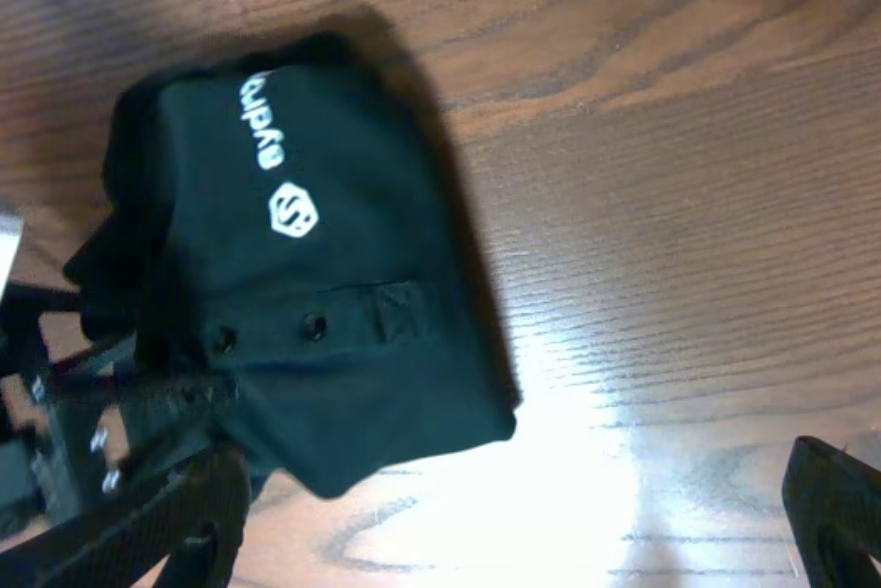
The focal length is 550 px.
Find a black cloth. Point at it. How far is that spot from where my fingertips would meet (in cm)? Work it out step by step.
Where the fingertips would meet: pixel (511, 483), depth ≈ 9.5 cm
Black cloth: pixel (325, 310), depth ≈ 24.7 cm
Ahead = object depth - fingertip depth = 24.7 - 9.5 = 15.2 cm
Right of the fingertips ≈ -8.5 cm
Down from the fingertips ≈ -2.3 cm
Total distance = √(ahead² + right² + down²) = √(15.2² + (-8.5)² + (-2.3)²) = 17.6 cm
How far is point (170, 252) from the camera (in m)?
0.26
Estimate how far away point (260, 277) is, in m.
0.25
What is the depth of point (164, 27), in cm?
28.8
